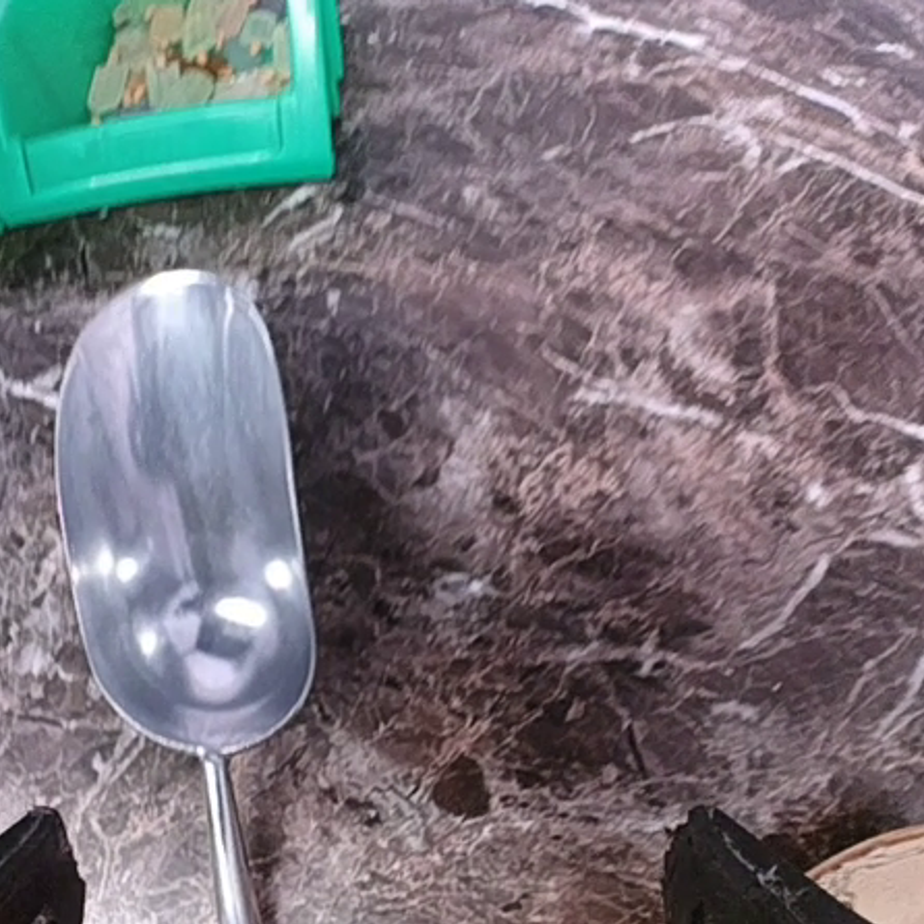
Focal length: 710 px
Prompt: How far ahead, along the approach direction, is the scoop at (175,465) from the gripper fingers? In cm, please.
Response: Something like 8.8cm.

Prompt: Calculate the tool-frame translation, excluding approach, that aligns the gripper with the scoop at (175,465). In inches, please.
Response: It's 1.8in left and 1.0in up.

